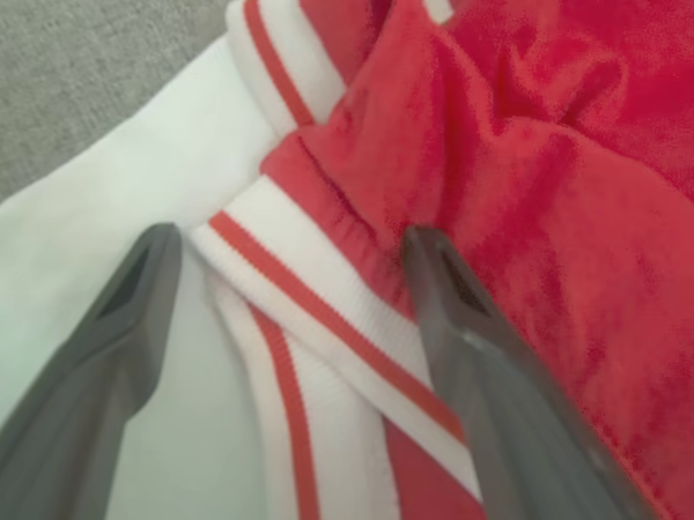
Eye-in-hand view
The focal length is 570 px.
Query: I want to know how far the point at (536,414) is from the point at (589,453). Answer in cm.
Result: 0.7
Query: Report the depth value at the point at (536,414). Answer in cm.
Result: 7.3
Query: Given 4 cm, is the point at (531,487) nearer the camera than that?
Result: no
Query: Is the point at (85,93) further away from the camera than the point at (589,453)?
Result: yes
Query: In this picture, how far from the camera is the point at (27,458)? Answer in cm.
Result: 6.0
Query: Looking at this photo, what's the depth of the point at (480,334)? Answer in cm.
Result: 8.2
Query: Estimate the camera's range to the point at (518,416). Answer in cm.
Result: 7.4
